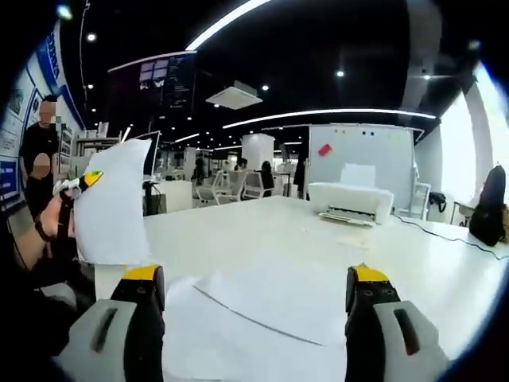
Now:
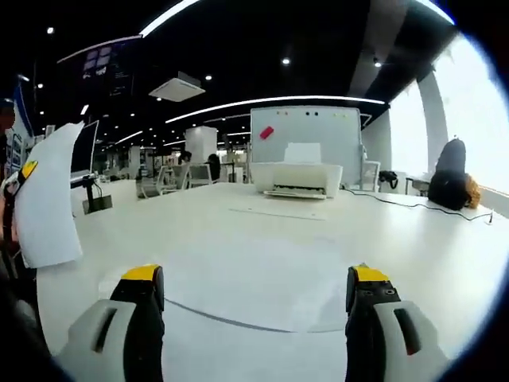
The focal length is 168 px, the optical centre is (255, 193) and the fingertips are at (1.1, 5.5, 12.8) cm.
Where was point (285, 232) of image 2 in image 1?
[334, 260]
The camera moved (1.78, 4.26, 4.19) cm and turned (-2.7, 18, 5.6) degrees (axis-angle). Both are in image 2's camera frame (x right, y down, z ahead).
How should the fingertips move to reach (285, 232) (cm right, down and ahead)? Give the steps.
Same point in image 1: (334, 260)
Lens distortion: too large to triangulate
Estimated depth ≈ 34.9 cm
Right of the camera ≈ 6.6 cm
Down from the camera ≈ 8.5 cm
From the fingertips = (right, down, depth) - fingertips = (6.6, 8.5, 34.9) - (1.1, 5.5, 12.8) = (5.5, 3.0, 22.1) cm
Between the fingers? no
